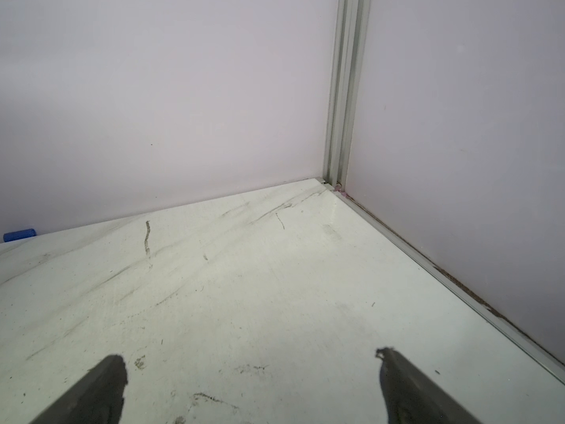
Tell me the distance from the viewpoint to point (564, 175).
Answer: 247 mm
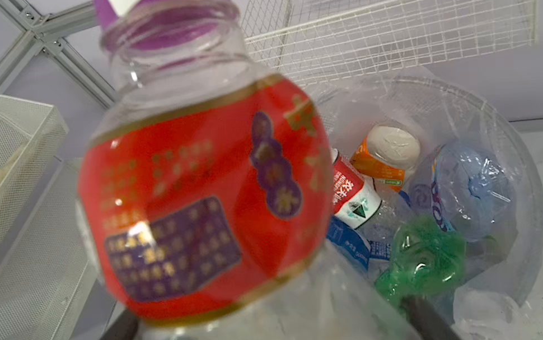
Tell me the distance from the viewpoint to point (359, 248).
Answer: 437 mm
